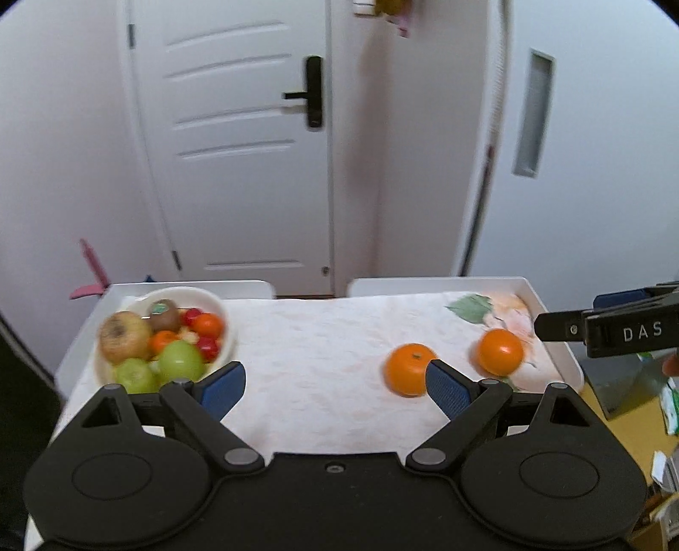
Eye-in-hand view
### Depth of the point at (295, 153) from the viewer? Answer in centimeters.
113.9 cm

### So how much further back is the point at (375, 241) than the point at (215, 362), then? Answer in centimeters.
107.3 cm

### What's the 3D distance the point at (584, 161) to the point at (135, 253)? Answer in centimeters.
144.3 cm

### Can you tell how much farther the camera is from the point at (194, 159) than from the point at (211, 400)? Answer in centimeters.
101.2 cm

### Find the distance between the point at (135, 253) and the camera. Answer in centimeters.
111.6 cm

### From the camera, how far is the point at (584, 161)? Answer in centimeters.
39.2 cm

### How long would a straight line from the point at (295, 153) to the point at (375, 241) be? Answer in centimeters.
51.2 cm

